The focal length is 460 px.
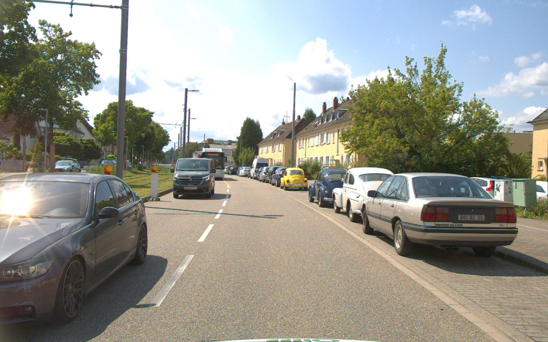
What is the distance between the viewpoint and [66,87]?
117 ft

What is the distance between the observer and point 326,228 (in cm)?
1182

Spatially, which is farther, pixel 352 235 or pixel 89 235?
pixel 352 235

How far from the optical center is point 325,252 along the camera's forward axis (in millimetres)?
8496

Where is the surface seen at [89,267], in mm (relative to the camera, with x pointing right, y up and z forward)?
(-2000, -1004, 4871)

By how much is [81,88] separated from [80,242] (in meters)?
36.8

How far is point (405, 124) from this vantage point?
40.3 meters

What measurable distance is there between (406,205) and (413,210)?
15.3 inches

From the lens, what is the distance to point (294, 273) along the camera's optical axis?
6906 millimetres

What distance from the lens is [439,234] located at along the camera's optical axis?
7.22 m

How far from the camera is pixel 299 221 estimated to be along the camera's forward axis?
43.5ft

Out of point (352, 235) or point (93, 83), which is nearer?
point (352, 235)

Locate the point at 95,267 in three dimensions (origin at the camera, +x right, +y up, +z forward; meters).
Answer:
(-2.02, -1.04, 5.09)

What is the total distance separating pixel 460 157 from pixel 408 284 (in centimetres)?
3128

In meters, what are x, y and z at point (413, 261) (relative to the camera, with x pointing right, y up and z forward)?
(2.24, -1.47, 7.63)

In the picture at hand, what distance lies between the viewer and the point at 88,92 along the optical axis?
36923mm

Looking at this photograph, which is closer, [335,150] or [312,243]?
[312,243]

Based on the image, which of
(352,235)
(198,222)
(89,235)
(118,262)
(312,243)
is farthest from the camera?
(198,222)

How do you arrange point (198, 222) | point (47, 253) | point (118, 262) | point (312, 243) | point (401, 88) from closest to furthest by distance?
point (47, 253)
point (118, 262)
point (312, 243)
point (198, 222)
point (401, 88)

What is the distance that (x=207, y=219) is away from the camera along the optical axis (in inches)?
537

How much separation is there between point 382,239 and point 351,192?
3516 millimetres

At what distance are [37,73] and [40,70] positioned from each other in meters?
0.39

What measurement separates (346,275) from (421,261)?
1.68 m
